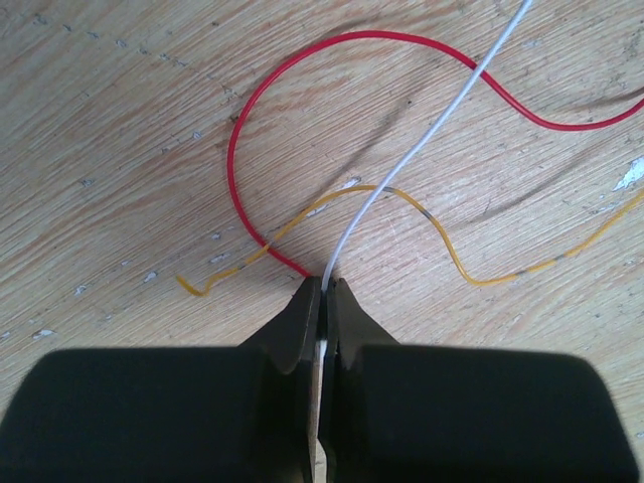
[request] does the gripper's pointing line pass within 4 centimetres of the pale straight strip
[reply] nope
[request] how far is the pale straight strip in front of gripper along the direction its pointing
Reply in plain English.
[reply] Still 2.8 centimetres.
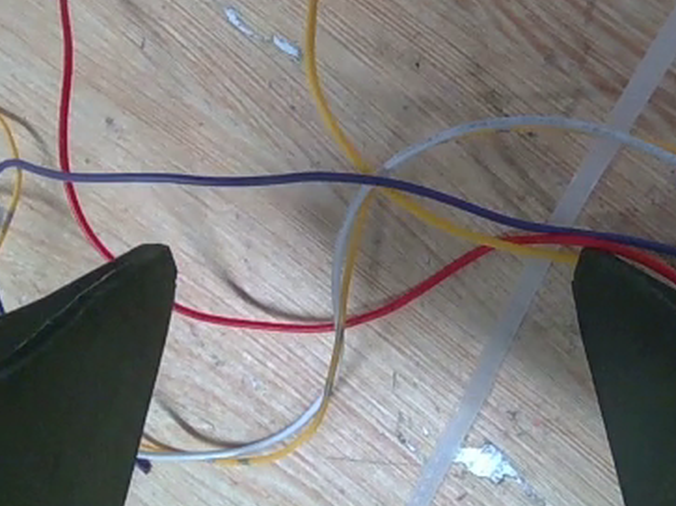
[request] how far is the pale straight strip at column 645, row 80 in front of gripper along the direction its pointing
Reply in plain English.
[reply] Still 2.9 centimetres.
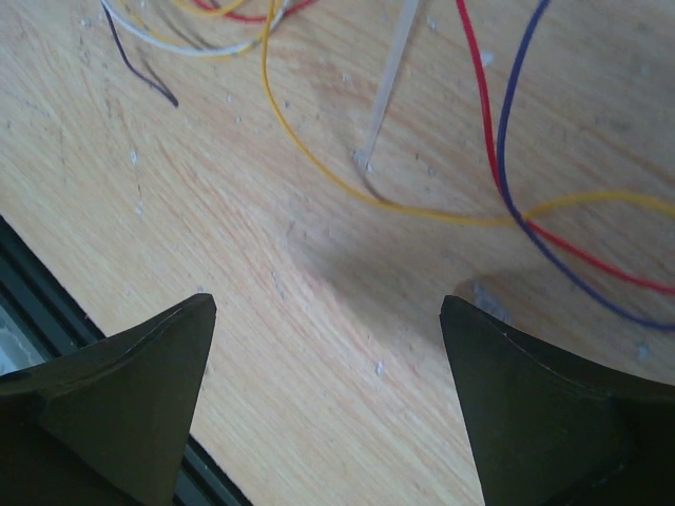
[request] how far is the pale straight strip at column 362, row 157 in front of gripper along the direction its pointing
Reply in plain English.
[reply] Still 5.2 centimetres.
